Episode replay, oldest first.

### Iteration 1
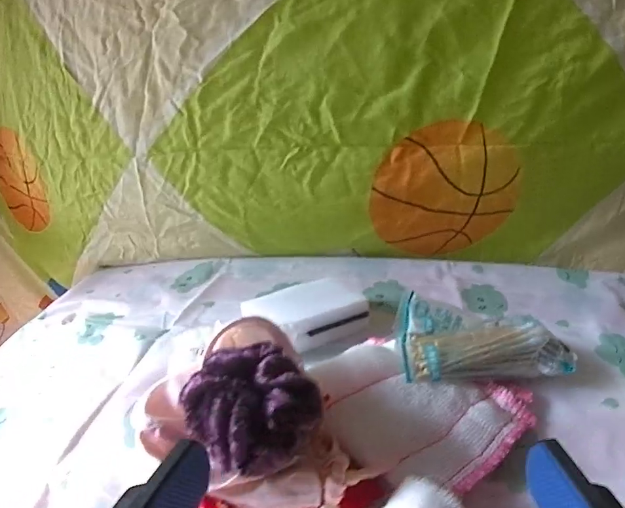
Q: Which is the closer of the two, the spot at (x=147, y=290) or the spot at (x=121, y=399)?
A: The spot at (x=121, y=399).
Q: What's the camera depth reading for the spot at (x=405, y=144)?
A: About 349 millimeters.
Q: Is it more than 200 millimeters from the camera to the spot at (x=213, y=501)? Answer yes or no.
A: No.
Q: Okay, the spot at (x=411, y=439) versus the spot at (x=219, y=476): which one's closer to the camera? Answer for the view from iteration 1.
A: The spot at (x=219, y=476).

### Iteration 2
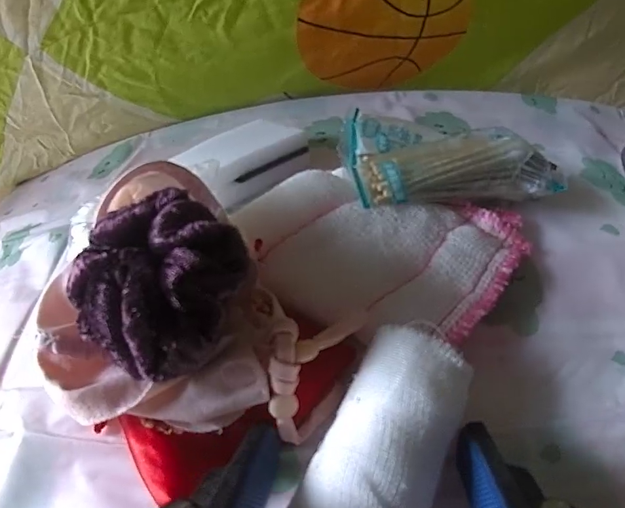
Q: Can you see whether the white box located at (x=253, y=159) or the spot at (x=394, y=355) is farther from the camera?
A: The white box located at (x=253, y=159).
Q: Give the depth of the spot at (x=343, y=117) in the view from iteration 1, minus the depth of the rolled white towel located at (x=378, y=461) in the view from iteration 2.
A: 262 millimeters.
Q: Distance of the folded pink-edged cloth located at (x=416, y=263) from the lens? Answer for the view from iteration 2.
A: About 150 millimeters.
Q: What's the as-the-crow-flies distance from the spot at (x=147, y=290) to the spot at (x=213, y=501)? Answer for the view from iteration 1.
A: About 315 millimeters.
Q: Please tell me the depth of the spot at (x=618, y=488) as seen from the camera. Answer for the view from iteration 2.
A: About 84 millimeters.
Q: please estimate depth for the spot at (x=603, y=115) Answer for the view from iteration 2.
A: About 309 millimeters.
